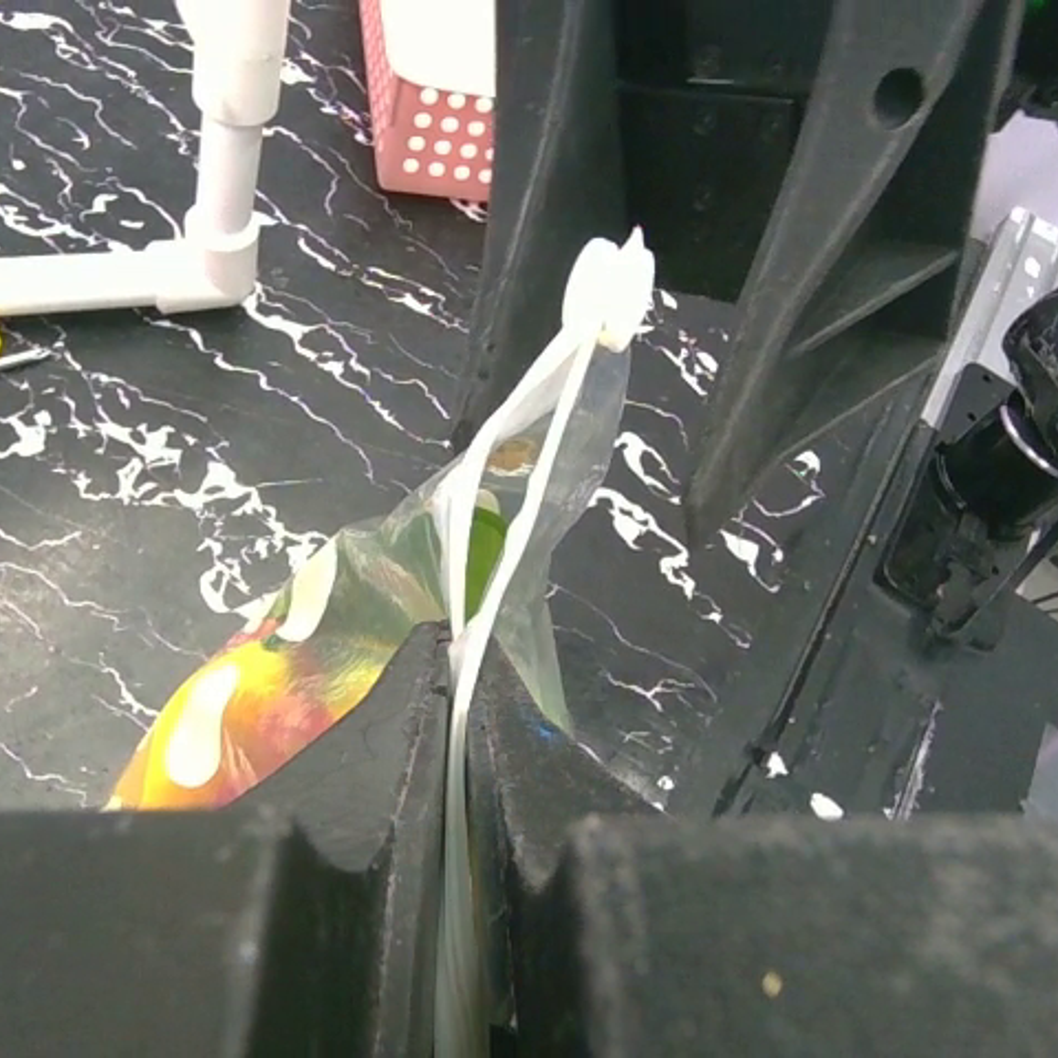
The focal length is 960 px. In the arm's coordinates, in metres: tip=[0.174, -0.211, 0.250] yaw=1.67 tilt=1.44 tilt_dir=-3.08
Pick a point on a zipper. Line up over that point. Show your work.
Zipper: at (549, 430)
Going straight down, the gripper lands at: (454, 651)
Gap right in the image ≈ 0.005 m
Gap up in the image ≈ 0.021 m
Image right, in the arm's axes = (cos(yaw), sin(yaw)) = (cos(1.67), sin(1.67)) = (-0.099, 0.995)
Image up, in the arm's axes = (-sin(yaw), cos(yaw)) = (-0.995, -0.099)
Move = gap right × image right + gap up × image up = 0.005 × (-0.099, 0.995) + 0.021 × (-0.995, -0.099) = (-0.021, 0.003) m
Goal = tip + move = (0.174, -0.211) + (-0.021, 0.003) = (0.153, -0.208) m
Length of the move = √((-0.021)² + 0.003²) = 0.021 m
Lined up already (within 0.02 m)? 0.021 ≥ 0.02, so no
